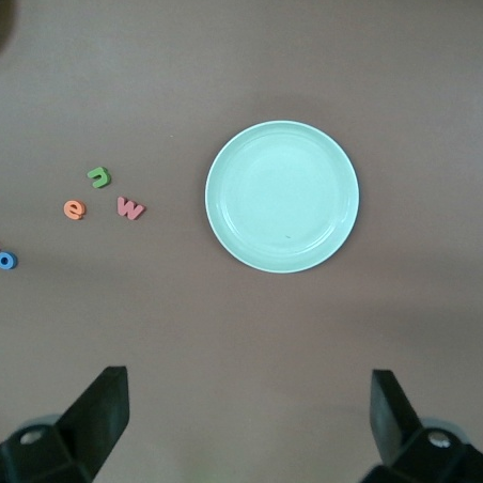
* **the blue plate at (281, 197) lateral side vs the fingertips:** right
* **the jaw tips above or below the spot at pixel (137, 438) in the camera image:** above
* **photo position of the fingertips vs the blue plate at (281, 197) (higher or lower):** lower
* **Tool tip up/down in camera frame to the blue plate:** up
